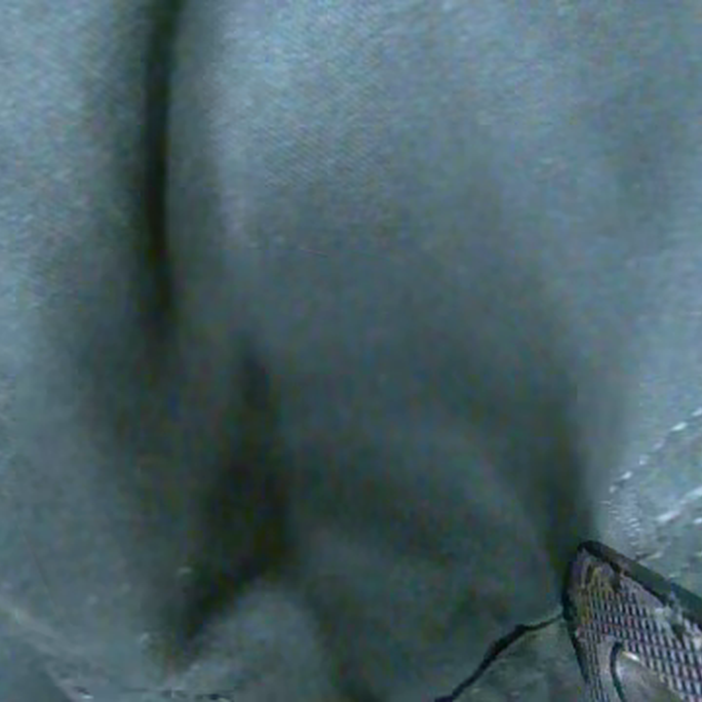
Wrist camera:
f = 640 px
The z-distance from the camera to the garment located at 293,305 is 9 centimeters.
The alignment correction needed for the garment located at 293,305 in the end effector's frame is 0 centimeters right and 4 centimeters up.
